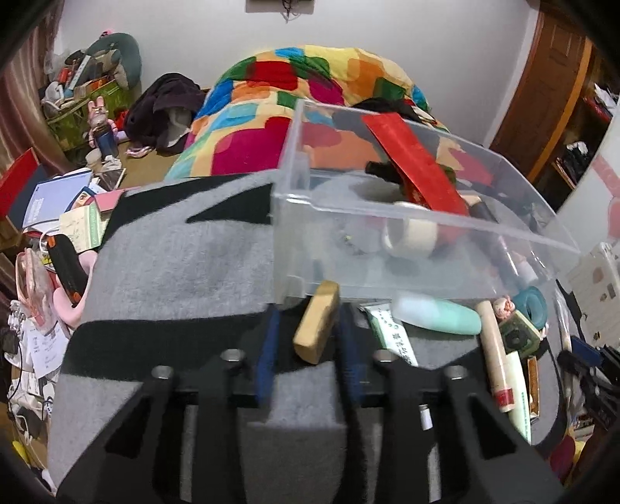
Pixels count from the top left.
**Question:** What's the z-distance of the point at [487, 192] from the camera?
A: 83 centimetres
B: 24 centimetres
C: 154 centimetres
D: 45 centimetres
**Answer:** B

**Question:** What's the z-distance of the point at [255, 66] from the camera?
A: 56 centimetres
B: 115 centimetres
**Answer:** A

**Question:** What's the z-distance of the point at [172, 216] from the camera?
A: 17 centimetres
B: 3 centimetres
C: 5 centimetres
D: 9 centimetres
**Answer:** A

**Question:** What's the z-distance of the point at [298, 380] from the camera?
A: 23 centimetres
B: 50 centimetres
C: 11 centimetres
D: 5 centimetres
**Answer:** C

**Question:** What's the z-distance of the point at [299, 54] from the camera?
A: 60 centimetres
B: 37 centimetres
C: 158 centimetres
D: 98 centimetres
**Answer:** A

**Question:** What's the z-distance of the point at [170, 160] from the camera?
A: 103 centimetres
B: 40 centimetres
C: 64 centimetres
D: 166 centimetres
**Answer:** C

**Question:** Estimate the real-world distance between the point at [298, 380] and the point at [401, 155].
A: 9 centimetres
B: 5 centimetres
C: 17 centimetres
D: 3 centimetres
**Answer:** C

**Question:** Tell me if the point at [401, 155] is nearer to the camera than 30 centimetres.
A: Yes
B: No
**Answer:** A

